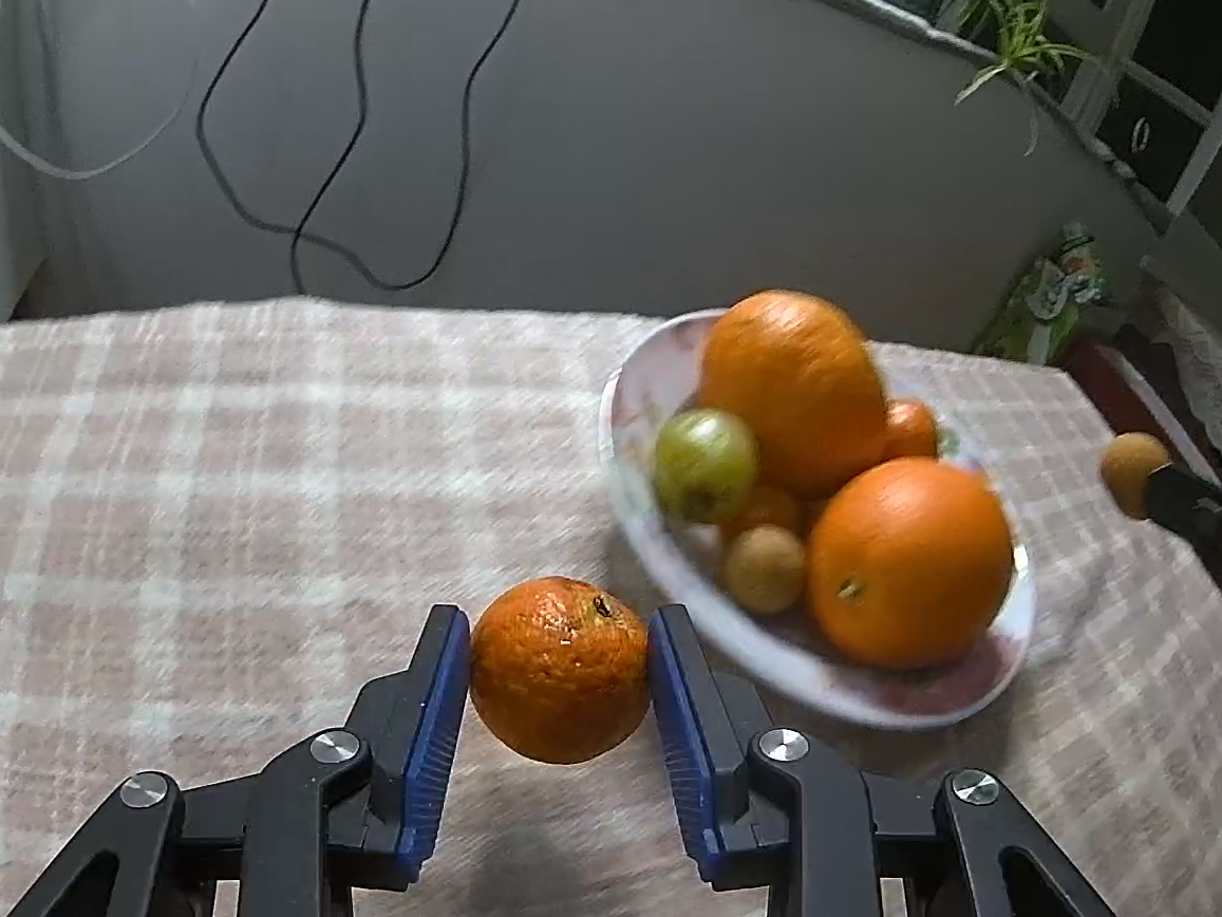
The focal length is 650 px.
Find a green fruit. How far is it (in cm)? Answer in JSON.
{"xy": [703, 452], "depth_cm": 18.1}
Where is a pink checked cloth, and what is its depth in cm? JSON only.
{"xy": [63, 557], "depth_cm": 15.3}
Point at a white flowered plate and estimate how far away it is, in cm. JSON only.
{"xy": [785, 652], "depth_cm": 16.8}
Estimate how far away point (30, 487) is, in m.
0.162
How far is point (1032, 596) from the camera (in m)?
0.190
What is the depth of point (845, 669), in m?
0.170
